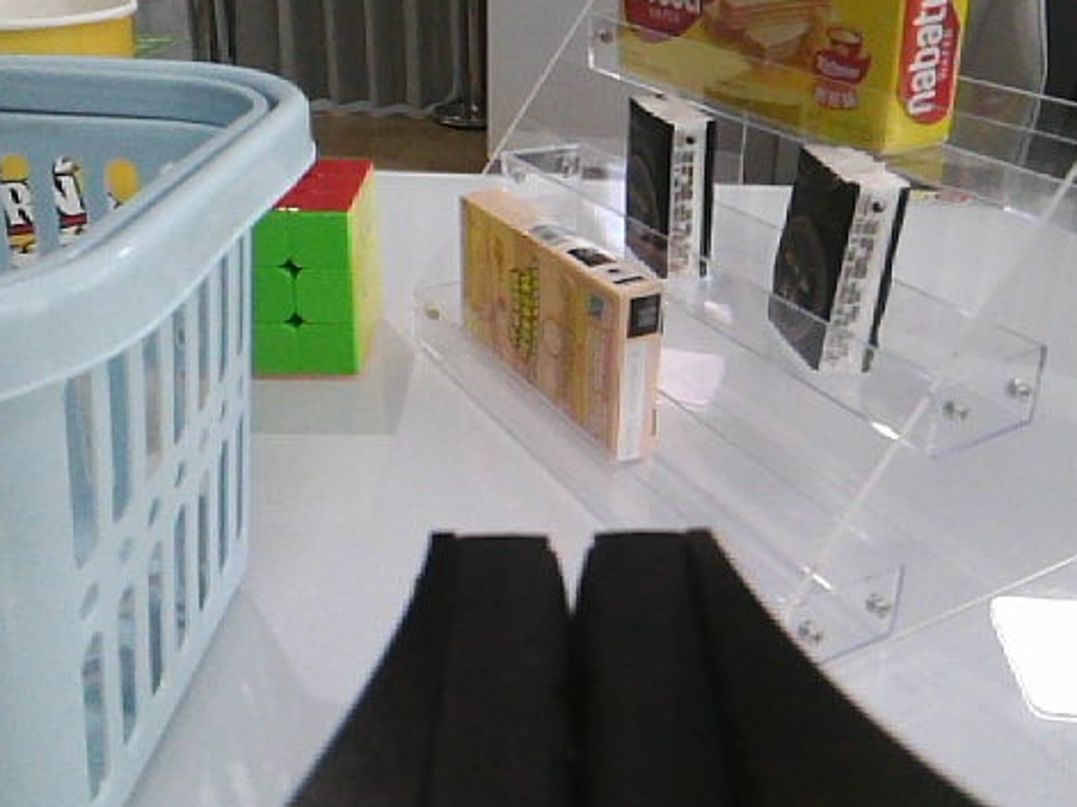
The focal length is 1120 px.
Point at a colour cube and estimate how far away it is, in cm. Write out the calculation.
Pixel: (316, 248)
Edges: (317, 163), (317, 373)
Apparent span = 373 - 163 = 210 px
Real span ≈ 11.3 cm
Distance = focal length * real span / apparent span = 1120 * 11.3 / 210 = 60.3 cm
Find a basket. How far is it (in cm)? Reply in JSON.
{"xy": [42, 218], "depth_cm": 39.8}
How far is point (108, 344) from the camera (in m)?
0.221
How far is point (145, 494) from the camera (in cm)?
29.8
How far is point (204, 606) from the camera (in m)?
0.368
